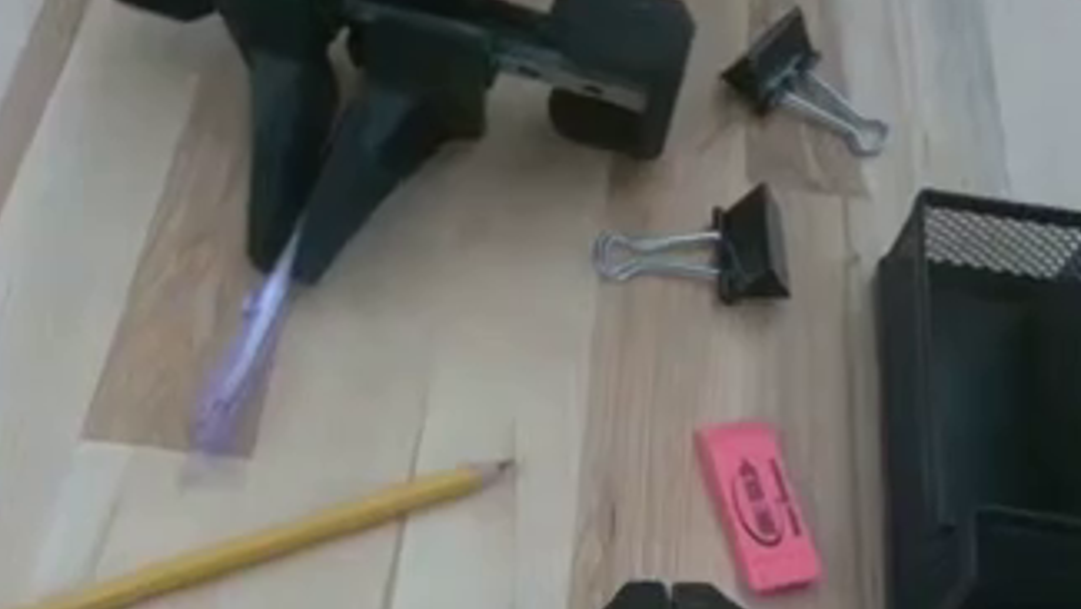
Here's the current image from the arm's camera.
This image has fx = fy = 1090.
1. Suppose two grippers wait at opposite side edges of the image. Which one, left or right, has the longer reach to the pink eraser?
left
2. In the picture, is moving to the pink eraser from the centre a move towards or away from the left edge?
away from
